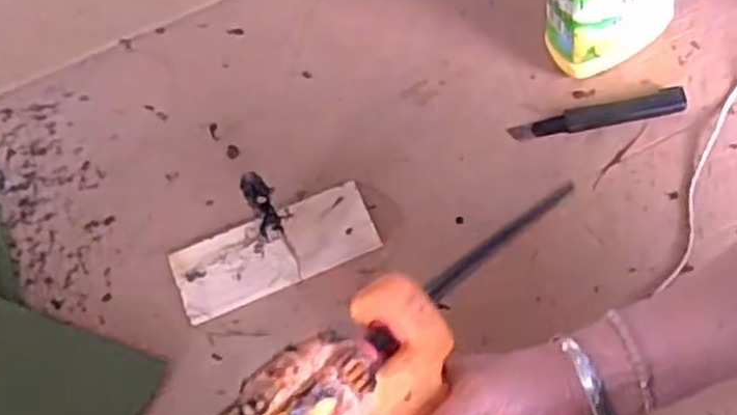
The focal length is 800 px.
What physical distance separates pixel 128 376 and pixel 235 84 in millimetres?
339

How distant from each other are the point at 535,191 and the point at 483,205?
57mm

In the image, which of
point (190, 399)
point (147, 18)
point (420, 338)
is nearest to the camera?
point (420, 338)

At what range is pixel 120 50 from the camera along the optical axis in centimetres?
101.9

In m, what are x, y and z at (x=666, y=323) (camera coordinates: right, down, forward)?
(0.159, 0.061, 0.406)

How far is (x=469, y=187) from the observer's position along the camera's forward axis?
854 mm

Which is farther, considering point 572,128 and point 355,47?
point 355,47

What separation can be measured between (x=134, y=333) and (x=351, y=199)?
245 mm

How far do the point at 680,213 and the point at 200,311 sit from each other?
491 millimetres

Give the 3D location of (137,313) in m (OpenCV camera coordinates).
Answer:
(-0.218, 0.107, 0.855)

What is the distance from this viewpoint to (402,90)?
36.70 inches

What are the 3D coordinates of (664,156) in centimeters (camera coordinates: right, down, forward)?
(31.6, -5.8, 82.8)

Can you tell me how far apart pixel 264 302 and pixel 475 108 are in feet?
1.005

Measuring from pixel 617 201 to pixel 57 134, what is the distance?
610 millimetres

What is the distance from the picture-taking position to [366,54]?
3.156ft

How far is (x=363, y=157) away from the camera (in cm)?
89.3

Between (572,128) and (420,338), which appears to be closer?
(420,338)

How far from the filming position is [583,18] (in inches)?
31.18

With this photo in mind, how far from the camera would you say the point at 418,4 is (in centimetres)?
98.9

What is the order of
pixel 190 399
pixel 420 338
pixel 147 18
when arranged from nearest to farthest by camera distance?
pixel 420 338, pixel 190 399, pixel 147 18

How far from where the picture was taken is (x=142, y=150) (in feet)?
3.132

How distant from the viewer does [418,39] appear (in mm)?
967

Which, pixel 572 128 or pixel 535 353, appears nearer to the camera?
pixel 535 353
